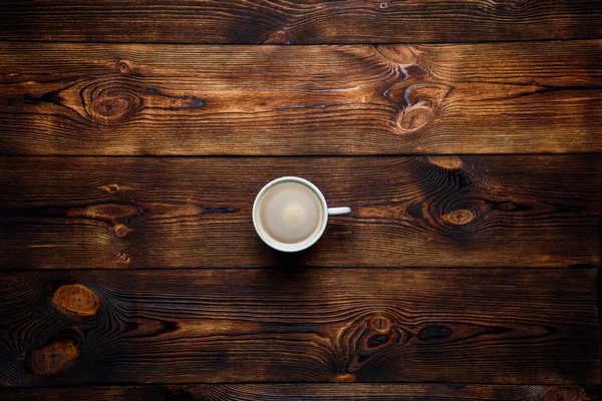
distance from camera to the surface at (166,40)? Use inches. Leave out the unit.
30.6
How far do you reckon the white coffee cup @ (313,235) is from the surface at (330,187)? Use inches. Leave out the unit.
2.8
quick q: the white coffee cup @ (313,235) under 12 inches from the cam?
no
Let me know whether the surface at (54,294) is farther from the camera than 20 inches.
yes
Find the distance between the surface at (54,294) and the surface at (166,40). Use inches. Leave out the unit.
13.2
